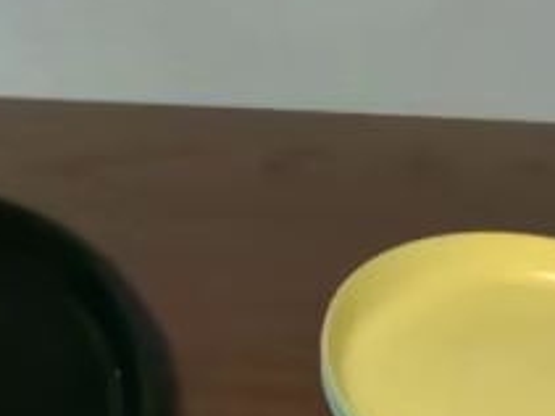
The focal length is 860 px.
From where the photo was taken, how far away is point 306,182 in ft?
1.721

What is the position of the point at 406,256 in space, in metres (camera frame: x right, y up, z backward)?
(0.059, -0.023, -0.402)

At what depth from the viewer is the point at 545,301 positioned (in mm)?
409

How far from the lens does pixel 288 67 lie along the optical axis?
59.4cm

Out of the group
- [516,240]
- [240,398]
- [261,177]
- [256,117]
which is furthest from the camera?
[256,117]

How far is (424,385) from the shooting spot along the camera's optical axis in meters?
0.360

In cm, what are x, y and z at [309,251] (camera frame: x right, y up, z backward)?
(1.6, -2.3, -45.9)

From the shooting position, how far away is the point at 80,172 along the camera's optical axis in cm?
52.2

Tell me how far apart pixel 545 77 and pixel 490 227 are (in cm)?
15.8

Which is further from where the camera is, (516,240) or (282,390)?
(516,240)

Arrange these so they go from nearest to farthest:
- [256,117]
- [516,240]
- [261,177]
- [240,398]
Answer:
1. [240,398]
2. [516,240]
3. [261,177]
4. [256,117]

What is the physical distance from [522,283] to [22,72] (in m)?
0.372

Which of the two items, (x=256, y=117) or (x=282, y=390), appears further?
(x=256, y=117)

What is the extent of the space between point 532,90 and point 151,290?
0.324 meters

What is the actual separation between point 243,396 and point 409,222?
6.92 inches

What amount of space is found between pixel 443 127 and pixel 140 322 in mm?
315

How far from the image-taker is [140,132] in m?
0.575

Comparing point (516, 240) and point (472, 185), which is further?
point (472, 185)

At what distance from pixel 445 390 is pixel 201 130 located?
288mm

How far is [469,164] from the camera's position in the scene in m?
0.558

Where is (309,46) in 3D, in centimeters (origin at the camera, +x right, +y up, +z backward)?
(2.0, 11.0, -58.6)

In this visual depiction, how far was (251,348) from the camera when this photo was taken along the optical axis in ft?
1.264

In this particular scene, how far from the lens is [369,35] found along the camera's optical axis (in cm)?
58.2
